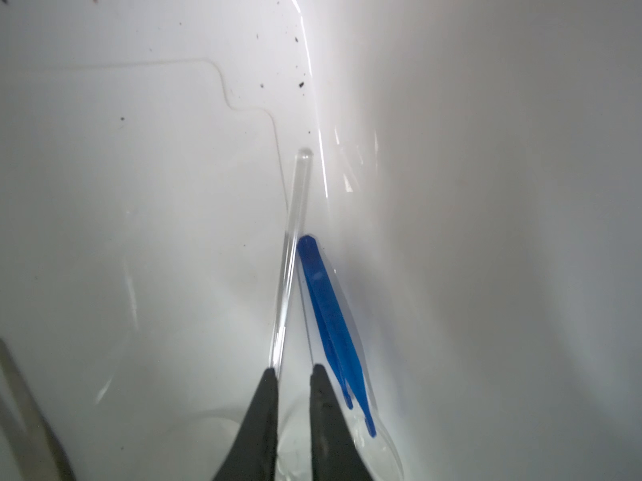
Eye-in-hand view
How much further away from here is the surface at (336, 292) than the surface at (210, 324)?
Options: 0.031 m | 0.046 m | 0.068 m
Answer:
0.031 m
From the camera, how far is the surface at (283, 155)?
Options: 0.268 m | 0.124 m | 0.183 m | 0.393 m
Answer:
0.124 m
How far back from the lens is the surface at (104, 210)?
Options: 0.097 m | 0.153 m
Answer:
0.097 m
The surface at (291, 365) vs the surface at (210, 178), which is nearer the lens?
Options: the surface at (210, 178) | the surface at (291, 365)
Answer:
the surface at (210, 178)
